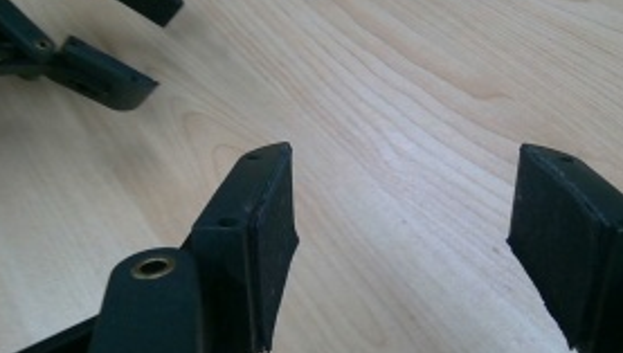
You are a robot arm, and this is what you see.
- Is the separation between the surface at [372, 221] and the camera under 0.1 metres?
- no
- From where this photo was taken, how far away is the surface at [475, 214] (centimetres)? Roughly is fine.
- about 21 centimetres
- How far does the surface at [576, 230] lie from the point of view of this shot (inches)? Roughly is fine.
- about 3 inches
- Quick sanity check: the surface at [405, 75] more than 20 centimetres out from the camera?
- yes
